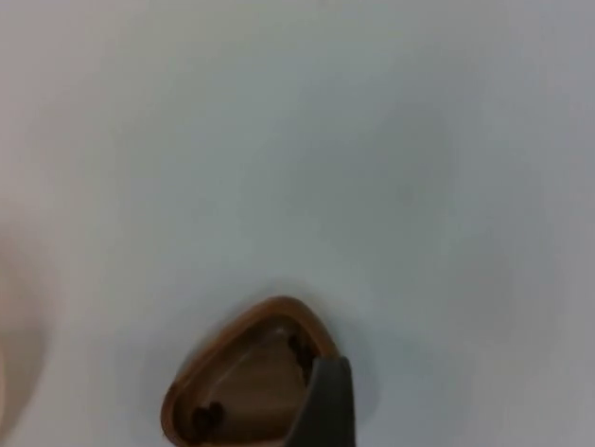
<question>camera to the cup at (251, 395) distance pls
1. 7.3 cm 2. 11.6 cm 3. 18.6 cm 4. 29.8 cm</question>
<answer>4.</answer>
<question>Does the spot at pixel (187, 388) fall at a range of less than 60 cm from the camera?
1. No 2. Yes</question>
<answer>2.</answer>
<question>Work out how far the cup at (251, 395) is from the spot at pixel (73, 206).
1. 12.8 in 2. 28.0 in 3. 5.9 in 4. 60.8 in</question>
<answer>3.</answer>
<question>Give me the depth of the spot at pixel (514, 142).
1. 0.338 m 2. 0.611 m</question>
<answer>1.</answer>
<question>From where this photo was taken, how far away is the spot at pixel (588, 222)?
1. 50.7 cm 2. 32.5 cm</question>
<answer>2.</answer>
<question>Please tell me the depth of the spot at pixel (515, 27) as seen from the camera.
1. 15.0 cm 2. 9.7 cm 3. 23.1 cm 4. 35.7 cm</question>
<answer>4.</answer>
